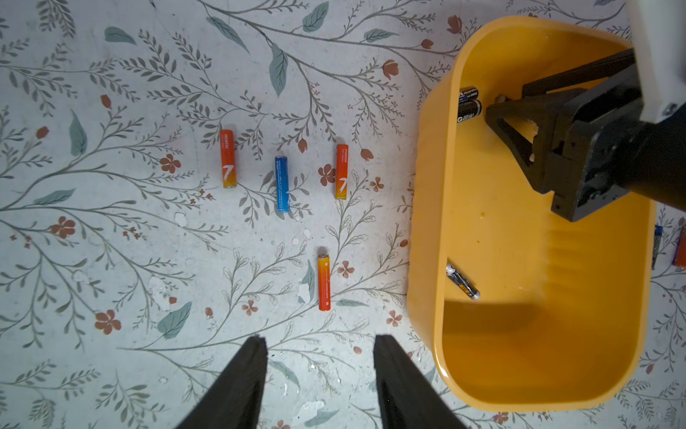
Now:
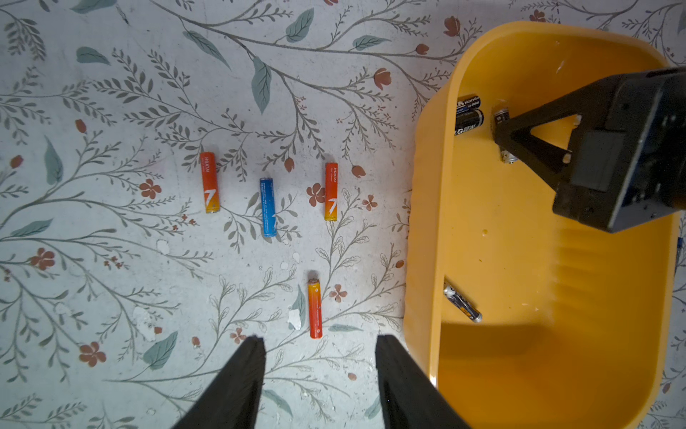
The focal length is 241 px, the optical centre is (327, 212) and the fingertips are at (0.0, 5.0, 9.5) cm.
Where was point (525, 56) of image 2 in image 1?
[521, 49]
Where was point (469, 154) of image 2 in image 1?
[467, 140]
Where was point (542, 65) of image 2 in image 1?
[534, 58]
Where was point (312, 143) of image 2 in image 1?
[324, 126]
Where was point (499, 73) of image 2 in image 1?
[497, 66]
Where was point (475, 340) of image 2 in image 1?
[475, 317]
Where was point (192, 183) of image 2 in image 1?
[210, 159]
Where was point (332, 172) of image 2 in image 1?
[343, 153]
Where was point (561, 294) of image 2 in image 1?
[552, 274]
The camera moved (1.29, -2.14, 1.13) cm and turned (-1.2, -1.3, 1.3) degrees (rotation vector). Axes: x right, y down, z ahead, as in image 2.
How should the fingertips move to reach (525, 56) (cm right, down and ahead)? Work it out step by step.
In image 1: (521, 49)
Lens distortion: small, but non-square pixels can throw off triangulation
Estimated depth ~ 15.7 cm
Right of the camera ~ 13.0 cm
Down from the camera ~ -9.6 cm
From the fingertips = (right, down, depth) - fingertips = (13.0, -9.6, 15.7) - (0.0, 5.0, 9.5) = (13.0, -14.6, 6.2) cm
Between the fingers? no
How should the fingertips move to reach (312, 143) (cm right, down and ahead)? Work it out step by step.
In image 1: (324, 126)
Lens distortion: small, but non-square pixels can throw off triangulation
Estimated depth ~ 19.7 cm
Right of the camera ~ -1.2 cm
Down from the camera ~ -5.3 cm
From the fingertips = (right, down, depth) - fingertips = (-1.2, -5.3, 19.7) - (0.0, 5.0, 9.5) = (-1.2, -10.3, 10.2) cm
Between the fingers? no
